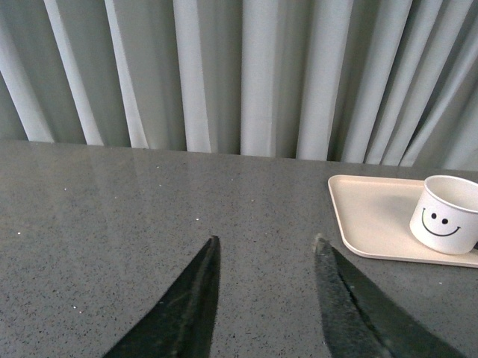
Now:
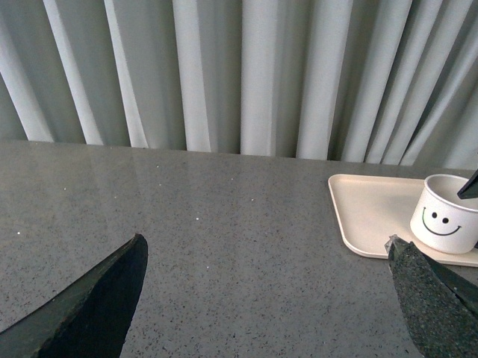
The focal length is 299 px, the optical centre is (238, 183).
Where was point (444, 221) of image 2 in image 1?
[443, 221]
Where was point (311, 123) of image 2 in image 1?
[311, 124]
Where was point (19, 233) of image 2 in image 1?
[19, 233]
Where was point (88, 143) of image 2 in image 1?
[88, 144]
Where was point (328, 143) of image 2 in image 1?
[328, 144]
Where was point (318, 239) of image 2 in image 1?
[318, 240]
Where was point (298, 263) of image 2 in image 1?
[298, 264]
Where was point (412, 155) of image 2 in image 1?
[412, 156]
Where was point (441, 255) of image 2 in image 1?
[440, 256]
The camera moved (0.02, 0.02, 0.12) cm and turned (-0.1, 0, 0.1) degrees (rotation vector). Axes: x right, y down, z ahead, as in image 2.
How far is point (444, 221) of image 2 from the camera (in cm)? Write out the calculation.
Match in image 1: (443, 221)
Lens distortion: small
Without the rotation = (443, 221) rotated by (0.1, 0, -0.1) degrees = (443, 220)
Parallax in x = 443 - 444 = -1 px, too small to triangulate
Estimated depth ~ 42.0 cm
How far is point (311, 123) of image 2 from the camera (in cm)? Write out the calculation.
Match in image 1: (311, 124)
Lens distortion: small
Without the rotation = (311, 124) rotated by (0.1, 0, -0.1) degrees = (311, 123)
Parallax in x = 311 - 311 = 0 px, too small to triangulate
Estimated depth ~ 66.0 cm
